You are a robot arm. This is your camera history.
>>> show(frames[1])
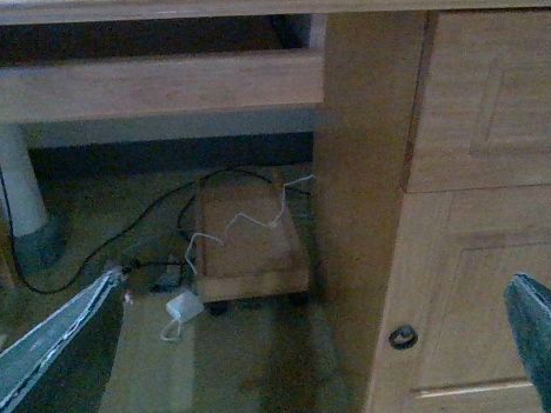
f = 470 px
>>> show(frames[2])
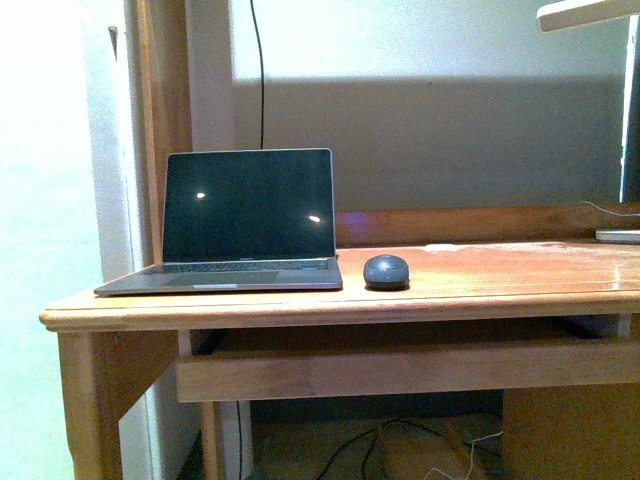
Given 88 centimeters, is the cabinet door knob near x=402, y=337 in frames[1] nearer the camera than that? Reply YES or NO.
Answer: YES
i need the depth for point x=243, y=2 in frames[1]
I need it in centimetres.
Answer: 36.1
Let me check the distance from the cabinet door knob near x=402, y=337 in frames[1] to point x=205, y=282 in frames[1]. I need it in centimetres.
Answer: 47.8
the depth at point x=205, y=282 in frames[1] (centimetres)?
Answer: 101.5
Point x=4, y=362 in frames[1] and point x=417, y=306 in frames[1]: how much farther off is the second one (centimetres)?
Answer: 56.3
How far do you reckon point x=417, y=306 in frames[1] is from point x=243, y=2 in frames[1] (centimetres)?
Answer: 45.7
